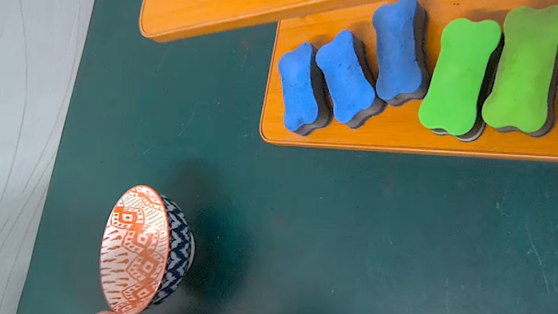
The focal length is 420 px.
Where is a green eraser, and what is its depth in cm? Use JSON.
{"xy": [539, 30], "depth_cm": 25.0}
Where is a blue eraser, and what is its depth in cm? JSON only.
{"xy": [402, 85], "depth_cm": 29.8}
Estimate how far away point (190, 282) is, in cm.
42.8
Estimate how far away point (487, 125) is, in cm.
27.7
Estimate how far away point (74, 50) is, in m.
0.705
